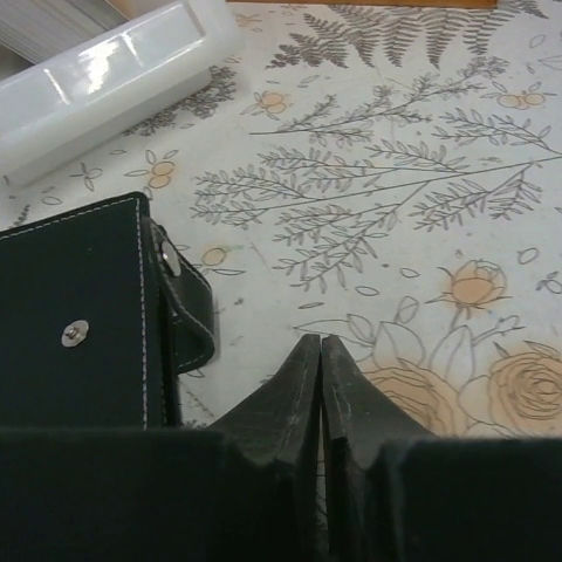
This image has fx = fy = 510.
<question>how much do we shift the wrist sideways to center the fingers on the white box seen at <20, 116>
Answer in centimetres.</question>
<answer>left: 10.9 centimetres</answer>
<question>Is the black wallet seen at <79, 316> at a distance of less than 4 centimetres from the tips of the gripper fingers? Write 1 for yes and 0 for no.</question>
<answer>0</answer>
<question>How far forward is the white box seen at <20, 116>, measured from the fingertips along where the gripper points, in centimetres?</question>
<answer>8.2 centimetres</answer>
